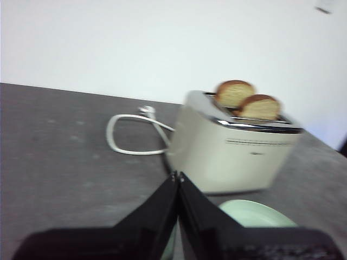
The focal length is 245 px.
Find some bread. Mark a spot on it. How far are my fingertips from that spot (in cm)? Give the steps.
Where the fingertips would meet: at (177, 179), depth ≈ 13.3 cm
Bread: at (260, 106), depth ≈ 45.7 cm
Forward = object depth - fingertip depth = 45.7 - 13.3 = 32.4 cm
Right of the fingertips ≈ 15.4 cm
Down from the fingertips ≈ -7.1 cm
Total distance = √(forward² + right² + down²) = √(32.4² + 15.4² + (-7.1)²) = 36.6 cm
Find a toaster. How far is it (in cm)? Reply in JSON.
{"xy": [233, 154], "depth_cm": 45.4}
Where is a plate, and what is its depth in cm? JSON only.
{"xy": [255, 213], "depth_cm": 49.1}
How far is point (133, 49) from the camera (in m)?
0.78
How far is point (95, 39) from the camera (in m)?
0.73
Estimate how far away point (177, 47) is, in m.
0.83
